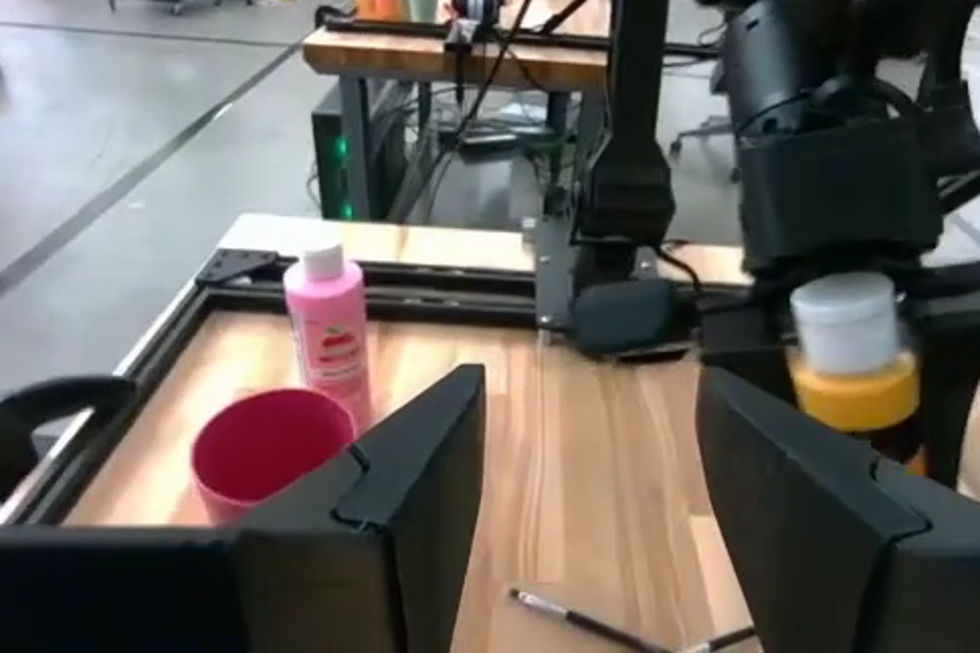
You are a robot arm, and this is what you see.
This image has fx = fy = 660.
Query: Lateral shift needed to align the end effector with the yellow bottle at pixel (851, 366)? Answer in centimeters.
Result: 8.2 cm to the right
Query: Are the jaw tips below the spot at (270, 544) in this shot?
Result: nope
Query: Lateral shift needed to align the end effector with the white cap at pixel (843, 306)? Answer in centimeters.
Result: 7.8 cm to the right
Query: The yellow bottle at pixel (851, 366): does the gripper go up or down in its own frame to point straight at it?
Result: down
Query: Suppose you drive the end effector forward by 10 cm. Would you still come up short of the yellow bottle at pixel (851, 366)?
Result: nope
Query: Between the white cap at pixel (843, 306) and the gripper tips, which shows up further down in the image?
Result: the gripper tips
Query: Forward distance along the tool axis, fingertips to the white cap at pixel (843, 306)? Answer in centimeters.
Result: approx. 7.8 cm
